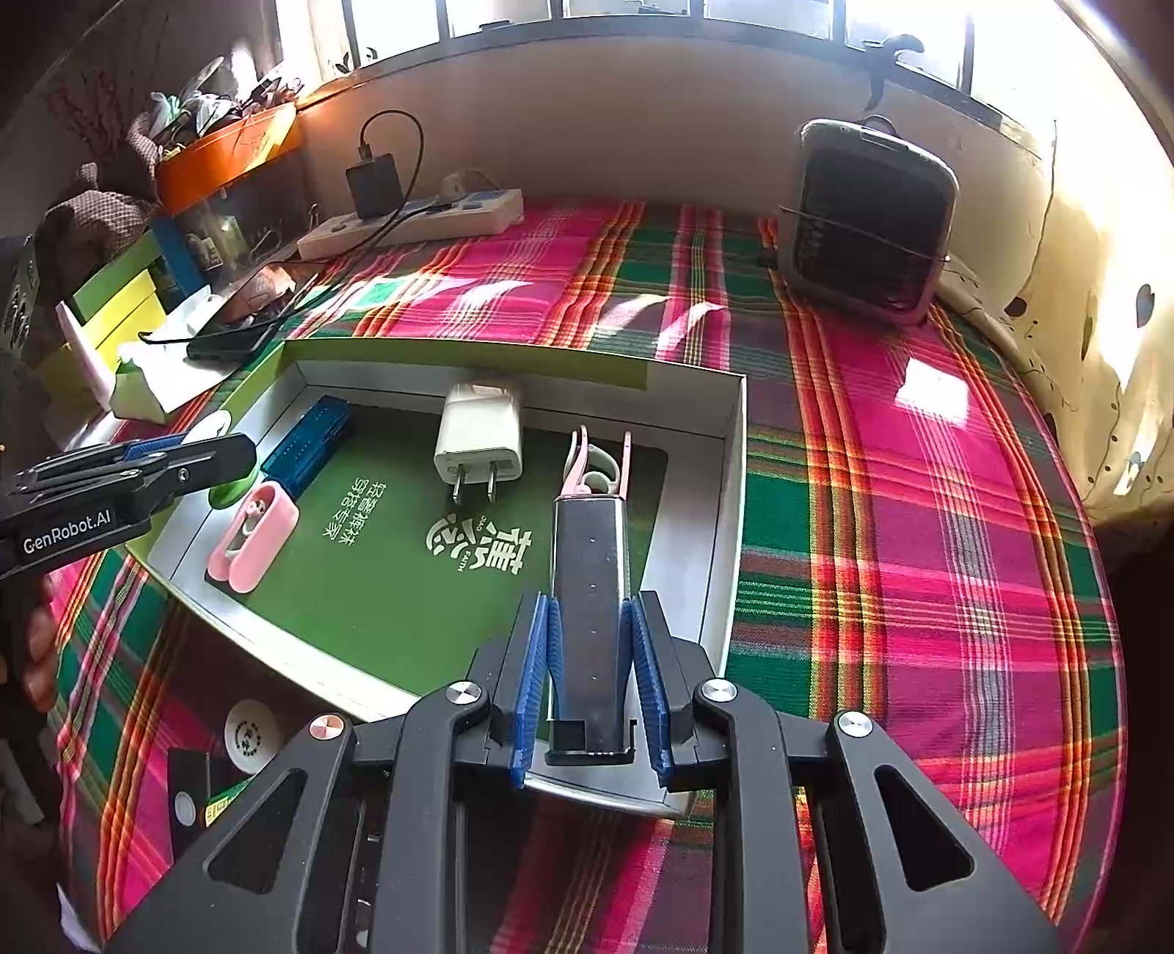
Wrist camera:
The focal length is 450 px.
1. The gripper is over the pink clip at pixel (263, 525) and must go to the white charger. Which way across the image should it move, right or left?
right
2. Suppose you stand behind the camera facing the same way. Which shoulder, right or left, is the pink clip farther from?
right
